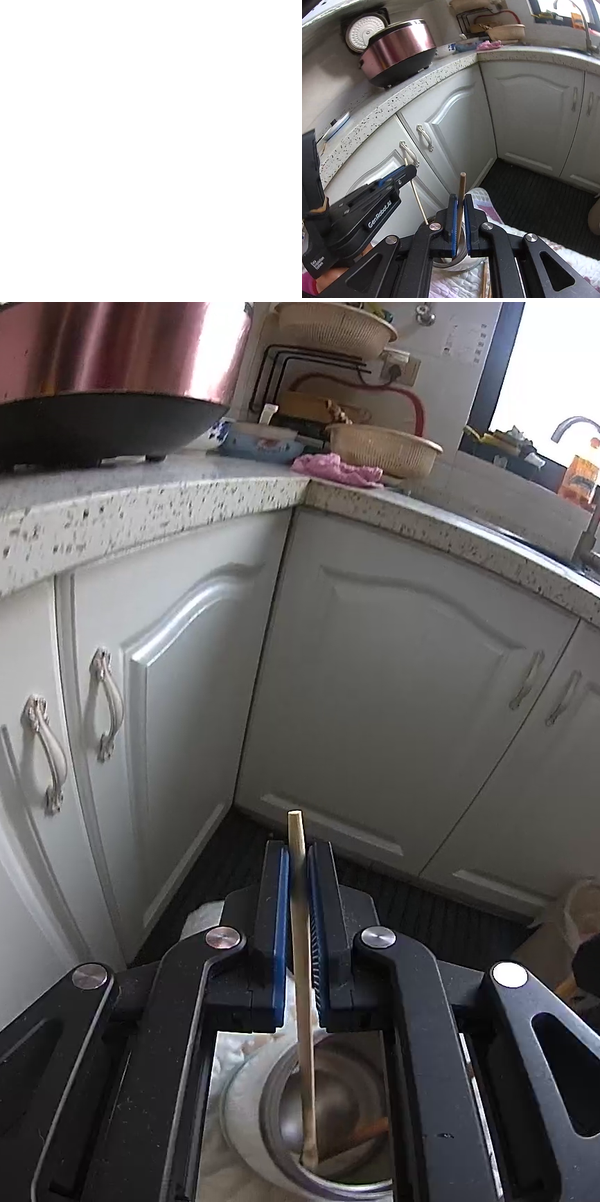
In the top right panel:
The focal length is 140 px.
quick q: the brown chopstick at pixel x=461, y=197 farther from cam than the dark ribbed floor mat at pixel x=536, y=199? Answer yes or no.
No.
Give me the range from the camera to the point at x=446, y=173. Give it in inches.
Roughly 22.9 in.
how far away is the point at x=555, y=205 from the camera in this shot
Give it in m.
Roughly 0.621 m.
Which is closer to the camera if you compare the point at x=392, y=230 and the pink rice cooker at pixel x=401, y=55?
The pink rice cooker at pixel x=401, y=55.
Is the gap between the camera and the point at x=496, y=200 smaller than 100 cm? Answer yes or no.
Yes.
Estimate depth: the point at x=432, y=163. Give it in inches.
Roughly 19.9 in.
